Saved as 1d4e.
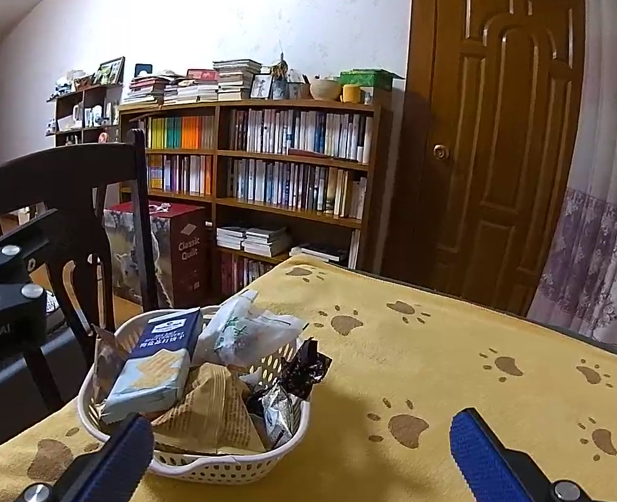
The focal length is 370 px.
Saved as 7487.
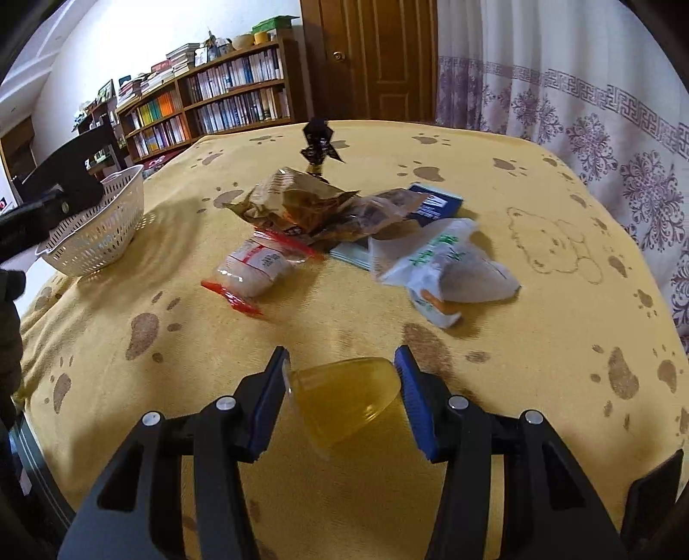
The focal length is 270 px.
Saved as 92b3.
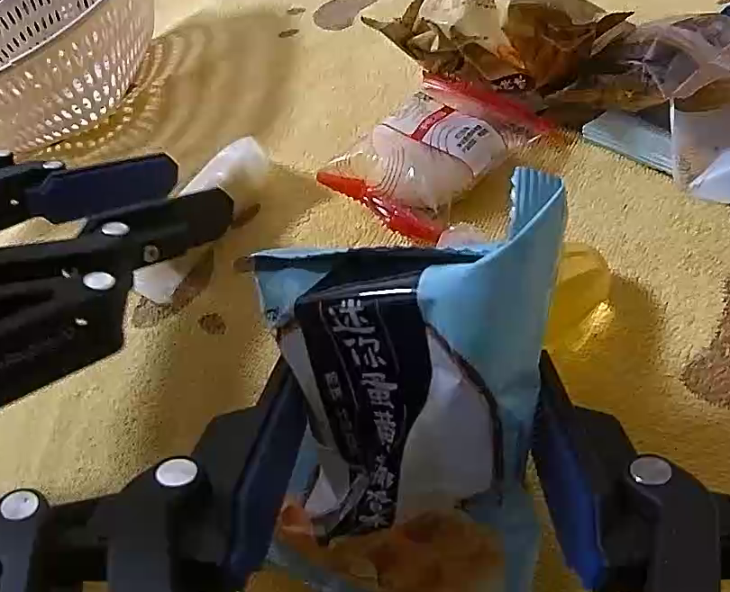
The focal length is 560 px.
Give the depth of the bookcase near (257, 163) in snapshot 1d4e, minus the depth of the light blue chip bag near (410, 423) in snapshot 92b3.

1.74 meters

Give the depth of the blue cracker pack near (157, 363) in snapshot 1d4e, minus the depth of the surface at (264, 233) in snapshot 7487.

0.04 meters

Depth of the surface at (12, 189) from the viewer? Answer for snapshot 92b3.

0.16 meters

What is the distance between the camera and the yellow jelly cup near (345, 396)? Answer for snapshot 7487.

0.10 meters

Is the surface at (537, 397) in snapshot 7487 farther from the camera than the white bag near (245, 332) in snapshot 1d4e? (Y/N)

N

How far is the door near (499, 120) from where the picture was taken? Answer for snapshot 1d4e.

1.46 meters

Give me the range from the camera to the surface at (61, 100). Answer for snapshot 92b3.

0.25 meters

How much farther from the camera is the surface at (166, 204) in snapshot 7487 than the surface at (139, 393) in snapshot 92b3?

0.12 meters

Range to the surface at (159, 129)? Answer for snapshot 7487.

1.47 meters

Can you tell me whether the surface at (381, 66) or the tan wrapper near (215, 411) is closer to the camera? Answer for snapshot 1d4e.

the tan wrapper near (215, 411)

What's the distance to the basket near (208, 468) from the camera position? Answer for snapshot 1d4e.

0.20 meters

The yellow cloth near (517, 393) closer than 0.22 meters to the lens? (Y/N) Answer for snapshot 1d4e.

N

